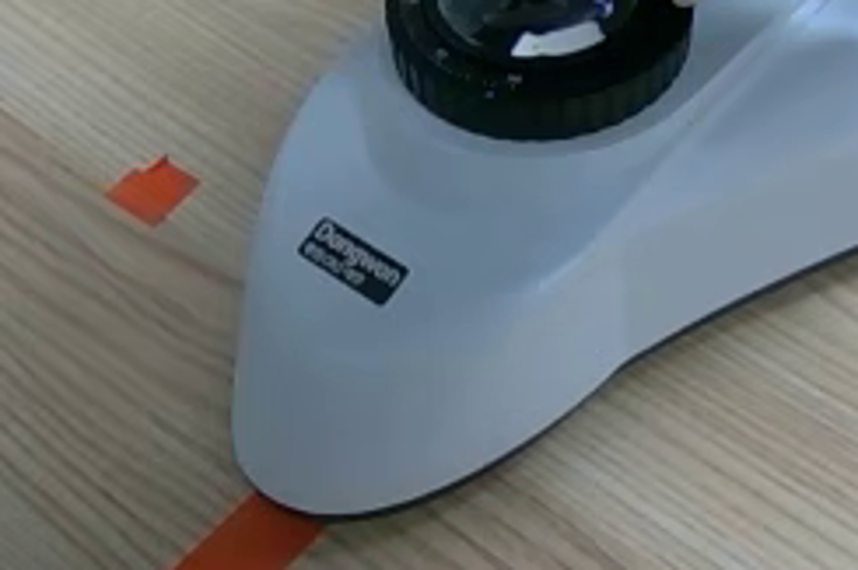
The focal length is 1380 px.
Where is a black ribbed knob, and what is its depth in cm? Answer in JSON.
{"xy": [548, 36], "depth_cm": 27.8}
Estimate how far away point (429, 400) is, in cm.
28.2
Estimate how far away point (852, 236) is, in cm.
33.1
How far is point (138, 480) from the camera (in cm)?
32.1
